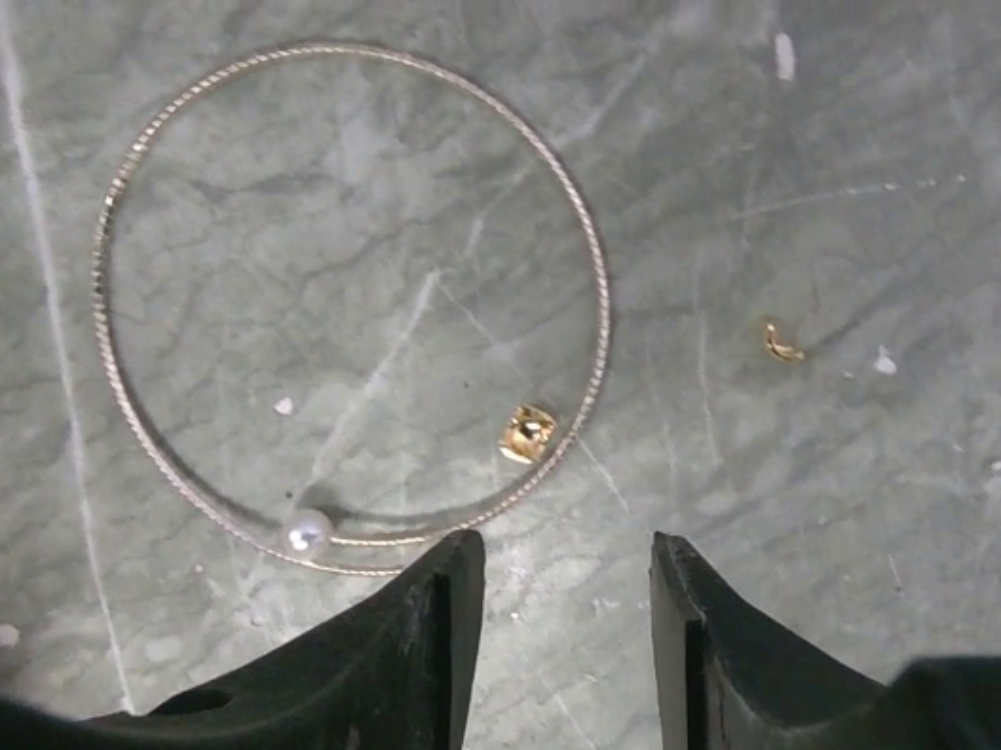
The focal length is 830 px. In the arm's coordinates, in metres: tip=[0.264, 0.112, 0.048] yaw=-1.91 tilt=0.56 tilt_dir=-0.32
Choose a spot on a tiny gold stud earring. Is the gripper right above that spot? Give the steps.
Tiny gold stud earring: pixel (530, 428)
Where the gripper would land: (577, 474)
Offset right in the image ≈ -0.010 m
Offset up in the image ≈ 0.012 m
Image right, in the arm's axes = (cos(yaw), sin(yaw)) = (cos(-1.91), sin(-1.91)) = (-0.333, -0.943)
Image up, in the arm's axes = (-sin(yaw), cos(yaw)) = (0.943, -0.333)
Move = offset right × image right + offset up × image up = -0.010 × (-0.333, -0.943) + 0.012 × (0.943, -0.333) = (0.015, 0.005) m
New position = tip + move = (0.264, 0.112) + (0.015, 0.005) = (0.279, 0.117) m
Length of the move = √(0.015² + 0.005²) = 0.016 m
Lined up (within 0.02 m)? 0.016 < 0.02, so yes
